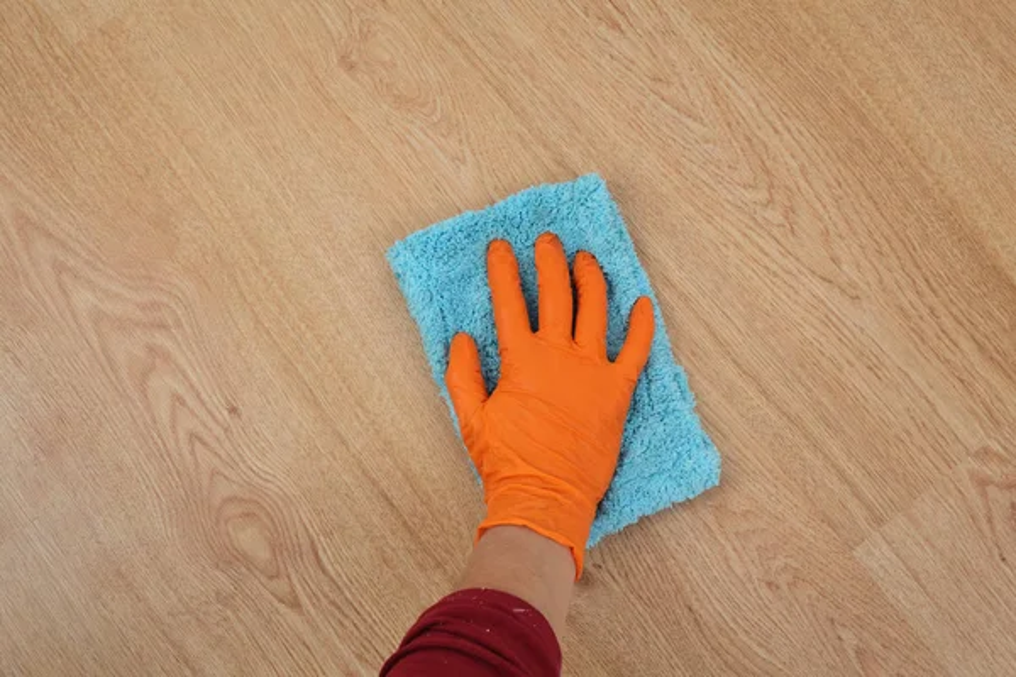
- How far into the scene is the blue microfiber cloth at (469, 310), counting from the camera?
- about 0.848 metres
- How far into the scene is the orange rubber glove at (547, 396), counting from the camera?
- about 0.808 metres
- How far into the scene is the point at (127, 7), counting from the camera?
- about 0.890 metres
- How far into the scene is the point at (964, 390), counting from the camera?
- about 0.839 metres
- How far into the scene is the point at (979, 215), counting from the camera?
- about 0.852 metres
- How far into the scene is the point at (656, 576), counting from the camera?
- about 0.836 metres
